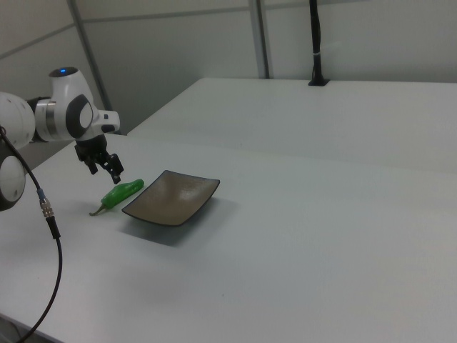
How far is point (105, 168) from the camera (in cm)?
119.7
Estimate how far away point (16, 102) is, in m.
0.761
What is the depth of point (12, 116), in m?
0.734
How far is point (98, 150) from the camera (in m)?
1.162
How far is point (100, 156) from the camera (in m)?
1.184
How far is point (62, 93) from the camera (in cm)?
99.9
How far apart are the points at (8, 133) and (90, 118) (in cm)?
32.4
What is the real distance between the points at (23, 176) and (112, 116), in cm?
50.6
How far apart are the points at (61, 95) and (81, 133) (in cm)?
9.8
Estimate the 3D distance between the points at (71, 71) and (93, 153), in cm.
23.2
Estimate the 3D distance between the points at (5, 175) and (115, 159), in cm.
55.9
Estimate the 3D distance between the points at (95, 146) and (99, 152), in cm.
2.3
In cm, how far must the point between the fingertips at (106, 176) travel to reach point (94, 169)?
4.5
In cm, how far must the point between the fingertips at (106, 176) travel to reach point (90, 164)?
5.7
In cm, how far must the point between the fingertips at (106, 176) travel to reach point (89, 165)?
5.7
